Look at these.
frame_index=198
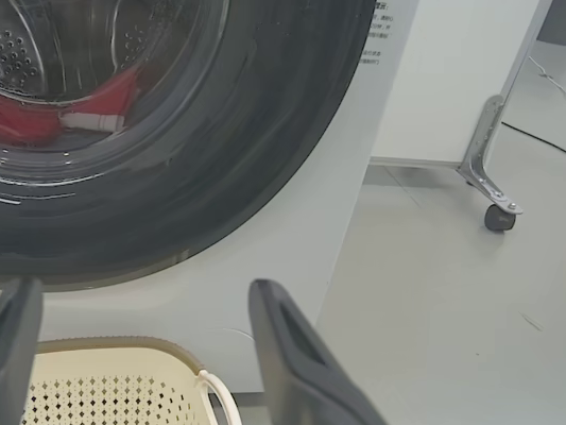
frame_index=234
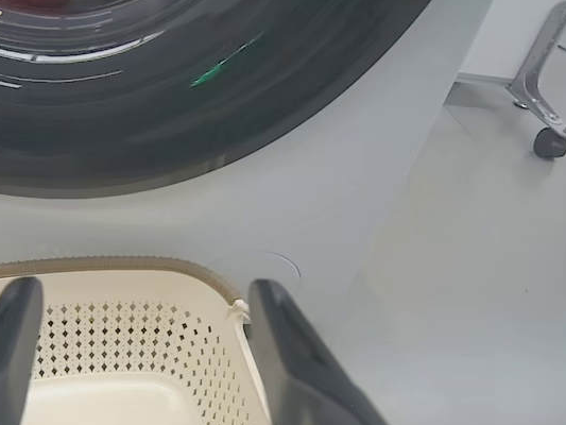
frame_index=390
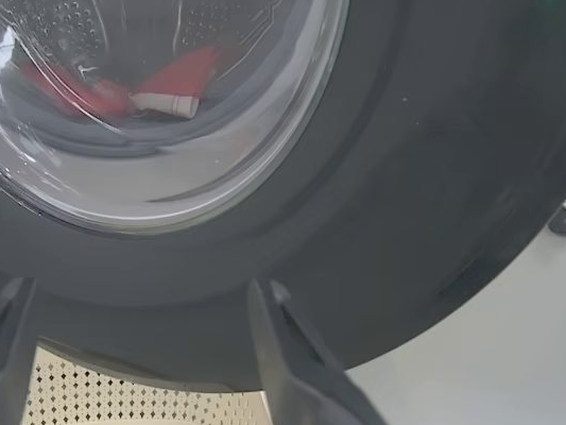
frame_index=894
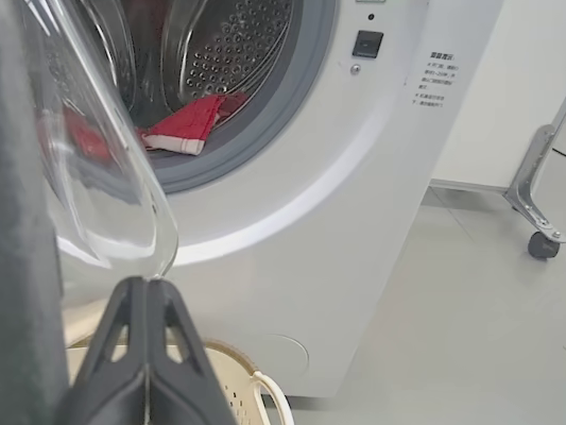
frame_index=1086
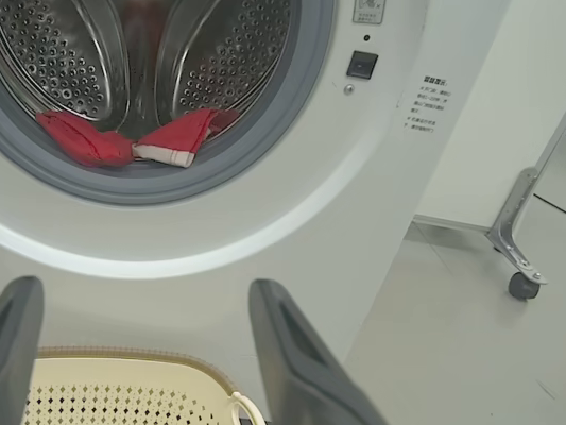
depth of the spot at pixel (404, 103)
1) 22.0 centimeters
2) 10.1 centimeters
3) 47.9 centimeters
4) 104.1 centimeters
3) 47.9 centimeters
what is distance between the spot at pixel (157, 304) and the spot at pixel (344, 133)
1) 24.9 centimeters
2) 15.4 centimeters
1) 24.9 centimeters
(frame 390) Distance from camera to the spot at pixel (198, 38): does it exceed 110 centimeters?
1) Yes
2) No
2) No
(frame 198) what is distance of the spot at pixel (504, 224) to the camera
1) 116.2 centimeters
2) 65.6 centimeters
1) 116.2 centimeters
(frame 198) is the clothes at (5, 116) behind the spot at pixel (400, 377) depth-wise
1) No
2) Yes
1) No
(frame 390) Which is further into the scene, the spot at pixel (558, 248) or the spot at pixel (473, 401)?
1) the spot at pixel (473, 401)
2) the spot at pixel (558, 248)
2) the spot at pixel (558, 248)
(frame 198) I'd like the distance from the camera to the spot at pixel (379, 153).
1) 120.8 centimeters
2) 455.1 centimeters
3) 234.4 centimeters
1) 120.8 centimeters
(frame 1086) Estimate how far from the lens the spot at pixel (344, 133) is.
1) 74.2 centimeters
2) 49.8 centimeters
2) 49.8 centimeters
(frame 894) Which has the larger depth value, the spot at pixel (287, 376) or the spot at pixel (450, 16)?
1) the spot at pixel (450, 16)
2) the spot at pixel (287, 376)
2) the spot at pixel (287, 376)
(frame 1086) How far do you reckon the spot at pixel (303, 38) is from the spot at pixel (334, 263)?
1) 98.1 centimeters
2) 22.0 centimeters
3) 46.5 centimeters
2) 22.0 centimeters
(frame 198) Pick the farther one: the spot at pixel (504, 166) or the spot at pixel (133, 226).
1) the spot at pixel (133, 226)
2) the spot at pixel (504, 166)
2) the spot at pixel (504, 166)
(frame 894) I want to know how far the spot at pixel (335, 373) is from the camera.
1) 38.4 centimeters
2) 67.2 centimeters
2) 67.2 centimeters
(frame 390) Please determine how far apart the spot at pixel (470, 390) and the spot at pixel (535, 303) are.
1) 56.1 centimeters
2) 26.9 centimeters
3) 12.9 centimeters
2) 26.9 centimeters
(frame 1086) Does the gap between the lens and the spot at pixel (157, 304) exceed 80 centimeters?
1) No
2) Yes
1) No
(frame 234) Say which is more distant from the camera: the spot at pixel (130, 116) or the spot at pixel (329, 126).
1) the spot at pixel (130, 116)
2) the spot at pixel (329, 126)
2) the spot at pixel (329, 126)
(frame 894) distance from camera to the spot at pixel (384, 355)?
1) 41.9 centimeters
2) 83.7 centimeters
2) 83.7 centimeters
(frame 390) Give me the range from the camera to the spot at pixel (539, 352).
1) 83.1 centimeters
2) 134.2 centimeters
1) 83.1 centimeters
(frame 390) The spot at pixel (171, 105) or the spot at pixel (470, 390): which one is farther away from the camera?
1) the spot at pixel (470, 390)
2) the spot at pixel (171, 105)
1) the spot at pixel (470, 390)
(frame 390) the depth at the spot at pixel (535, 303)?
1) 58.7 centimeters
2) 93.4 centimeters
2) 93.4 centimeters
